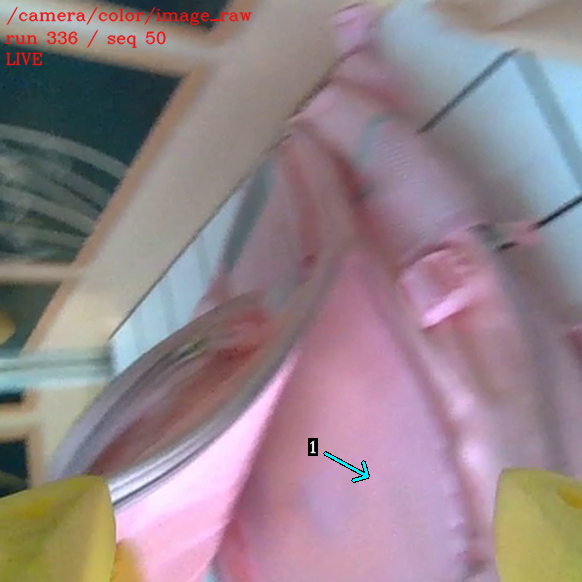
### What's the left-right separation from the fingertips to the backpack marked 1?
My estimate is 4.3 centimetres to the right.

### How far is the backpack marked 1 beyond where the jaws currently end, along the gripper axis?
Approx. 20.4 centimetres.

